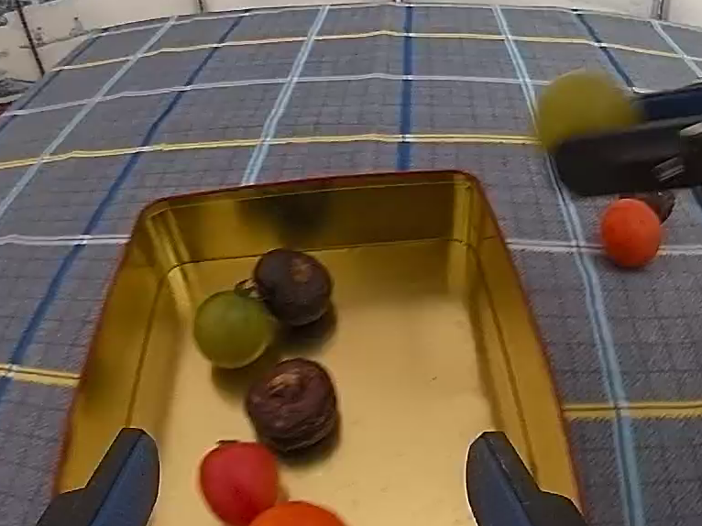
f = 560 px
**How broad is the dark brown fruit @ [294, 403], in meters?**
0.036 meters.

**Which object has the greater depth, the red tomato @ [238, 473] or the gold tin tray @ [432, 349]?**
The gold tin tray.

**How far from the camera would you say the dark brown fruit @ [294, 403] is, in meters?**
0.220 meters.

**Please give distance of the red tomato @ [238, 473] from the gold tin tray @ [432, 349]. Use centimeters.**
11.0 centimeters.

